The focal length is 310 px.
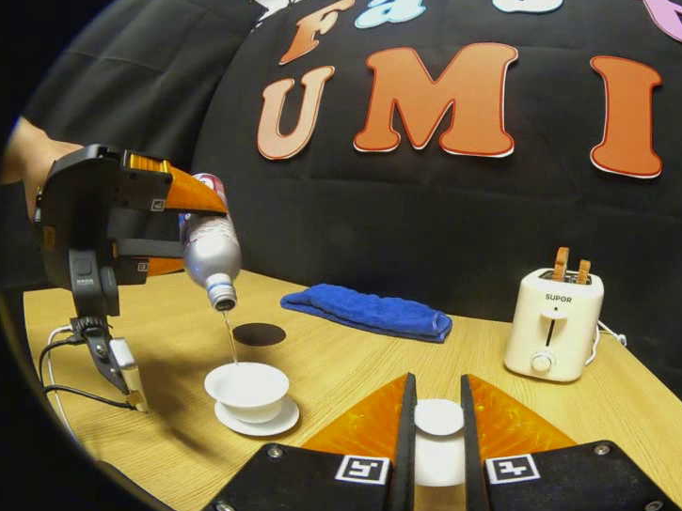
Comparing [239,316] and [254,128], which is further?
[254,128]

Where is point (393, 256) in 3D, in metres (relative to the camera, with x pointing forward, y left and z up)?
(0.648, -0.114, -0.004)

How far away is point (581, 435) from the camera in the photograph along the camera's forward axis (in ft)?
0.596

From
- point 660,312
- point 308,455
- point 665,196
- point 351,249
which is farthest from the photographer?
point 351,249

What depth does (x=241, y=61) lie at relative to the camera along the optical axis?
36.06 inches

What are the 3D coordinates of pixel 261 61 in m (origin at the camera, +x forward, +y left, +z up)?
(0.858, 0.365, 0.771)

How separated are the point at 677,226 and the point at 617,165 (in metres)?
0.180

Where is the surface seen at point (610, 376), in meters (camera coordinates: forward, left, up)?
(0.271, -0.368, -0.215)

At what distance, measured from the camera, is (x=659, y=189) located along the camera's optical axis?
0.280 metres

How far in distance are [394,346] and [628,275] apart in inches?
18.13

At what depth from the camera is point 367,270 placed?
693mm

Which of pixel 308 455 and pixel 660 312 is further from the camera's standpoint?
pixel 660 312

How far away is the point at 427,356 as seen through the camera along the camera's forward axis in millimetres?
443

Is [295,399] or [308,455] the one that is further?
[295,399]

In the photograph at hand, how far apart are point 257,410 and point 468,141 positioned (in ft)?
1.896

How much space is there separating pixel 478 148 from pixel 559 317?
38.4 cm

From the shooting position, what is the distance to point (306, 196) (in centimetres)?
76.1

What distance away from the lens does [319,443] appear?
92mm

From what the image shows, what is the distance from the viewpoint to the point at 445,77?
0.498 m

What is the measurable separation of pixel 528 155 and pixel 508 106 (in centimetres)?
11.8

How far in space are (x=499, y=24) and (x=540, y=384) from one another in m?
0.803

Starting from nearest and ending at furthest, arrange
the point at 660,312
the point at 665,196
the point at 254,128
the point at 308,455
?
1. the point at 308,455
2. the point at 665,196
3. the point at 660,312
4. the point at 254,128

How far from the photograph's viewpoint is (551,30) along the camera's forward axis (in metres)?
0.333
